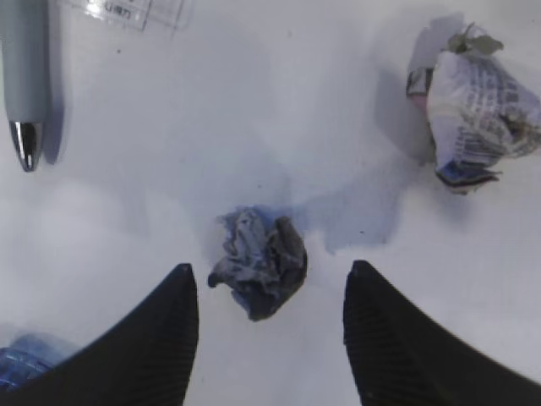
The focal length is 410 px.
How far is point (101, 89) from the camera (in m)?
0.135
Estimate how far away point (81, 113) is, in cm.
13.6
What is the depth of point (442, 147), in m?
0.122
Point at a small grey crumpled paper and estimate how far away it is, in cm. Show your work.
Location: (259, 260)
Edges: (222, 257), (306, 275)
Size in pixels = sqrt((306 - 222)^2 + (275 - 257)^2) = 86 px
Real size ≈ 2.7 cm
Depth = focal length * real size / size in pixels = 410 * 2.7 / 86 = 12.9 cm
